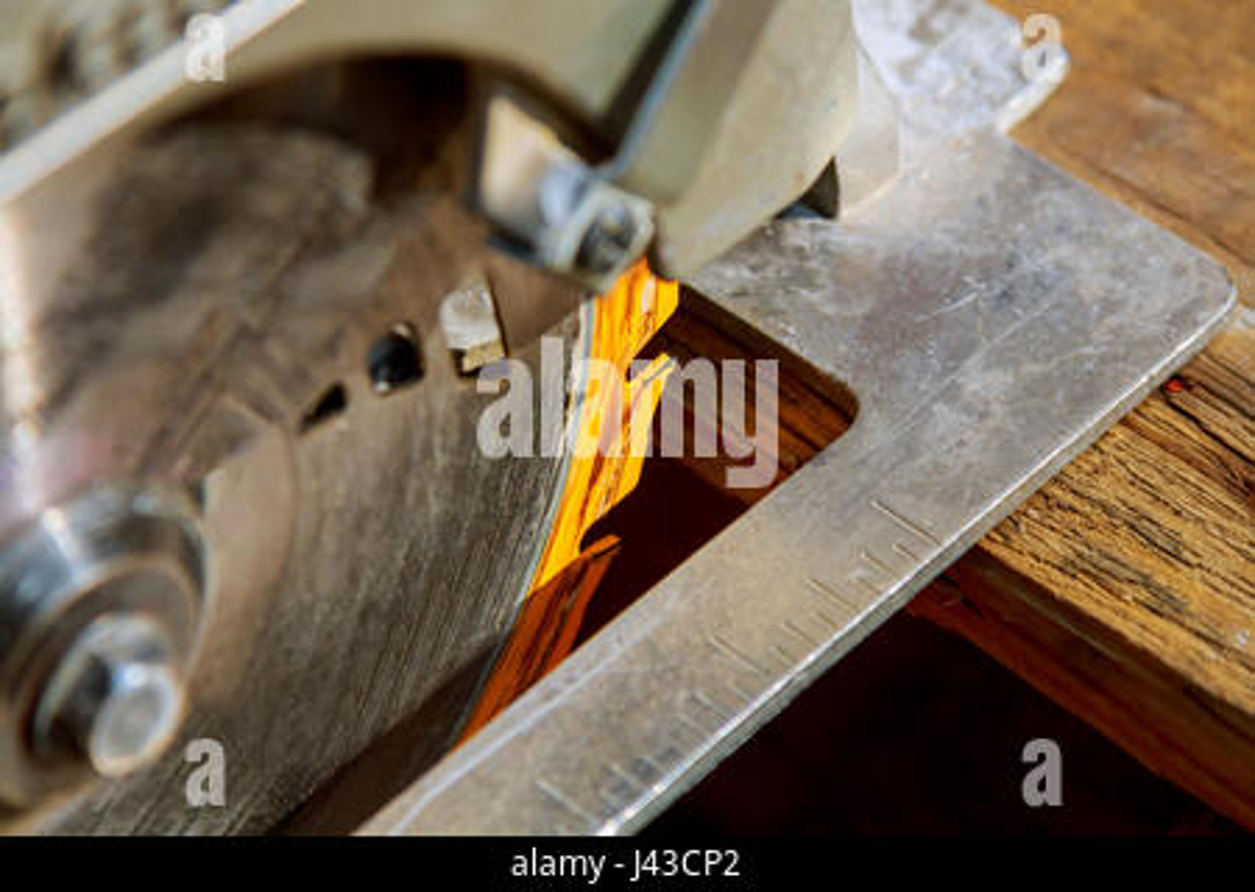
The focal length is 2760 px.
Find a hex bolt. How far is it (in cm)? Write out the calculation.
Position in the image: (118, 695)
Opposite edges: (110, 776), (126, 617)
Size in pixels = √((126 - 110)² + (776 - 617)²) = 160 px
Real size ≈ 1.8 cm
Distance = focal length · real size / size in pixels = 2760 · 1.8 / 160 = 31.1 cm
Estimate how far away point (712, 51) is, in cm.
32.7
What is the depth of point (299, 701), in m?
0.363
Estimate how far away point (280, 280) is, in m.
0.307
